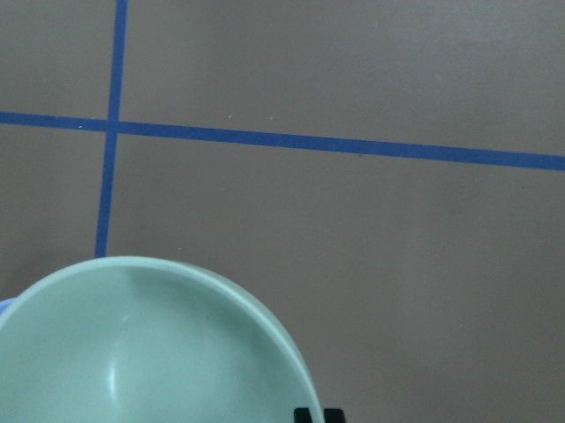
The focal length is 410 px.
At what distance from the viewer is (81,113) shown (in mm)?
337

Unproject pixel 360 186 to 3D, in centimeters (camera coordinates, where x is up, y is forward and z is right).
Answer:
(1.7, 29.7, 5.7)

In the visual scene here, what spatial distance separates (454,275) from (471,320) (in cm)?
3.3

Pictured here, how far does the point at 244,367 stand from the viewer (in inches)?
7.34

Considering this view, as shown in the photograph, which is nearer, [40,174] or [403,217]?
[403,217]

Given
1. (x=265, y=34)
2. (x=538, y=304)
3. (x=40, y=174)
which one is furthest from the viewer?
(x=40, y=174)

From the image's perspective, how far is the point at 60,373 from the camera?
0.183 m

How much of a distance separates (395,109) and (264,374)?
0.665 feet

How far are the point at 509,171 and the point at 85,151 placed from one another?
32.5 cm

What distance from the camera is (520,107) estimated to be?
27.7 centimetres

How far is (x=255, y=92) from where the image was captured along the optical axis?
0.311 meters

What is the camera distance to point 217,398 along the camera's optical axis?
0.616ft

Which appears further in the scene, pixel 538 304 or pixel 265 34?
pixel 265 34

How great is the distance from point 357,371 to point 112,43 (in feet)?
1.057

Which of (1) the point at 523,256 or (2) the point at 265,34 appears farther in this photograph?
(2) the point at 265,34

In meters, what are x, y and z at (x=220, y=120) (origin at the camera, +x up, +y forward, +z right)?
(0.070, 0.316, -0.048)

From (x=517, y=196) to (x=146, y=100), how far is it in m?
0.285

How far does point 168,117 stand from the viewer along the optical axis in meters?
0.324

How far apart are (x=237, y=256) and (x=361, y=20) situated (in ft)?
0.650

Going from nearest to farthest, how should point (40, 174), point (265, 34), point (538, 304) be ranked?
point (538, 304), point (265, 34), point (40, 174)

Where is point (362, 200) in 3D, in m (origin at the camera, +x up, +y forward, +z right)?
(0.007, 0.297, 0.058)

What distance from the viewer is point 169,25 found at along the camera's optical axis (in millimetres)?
323

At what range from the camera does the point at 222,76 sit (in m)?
0.316
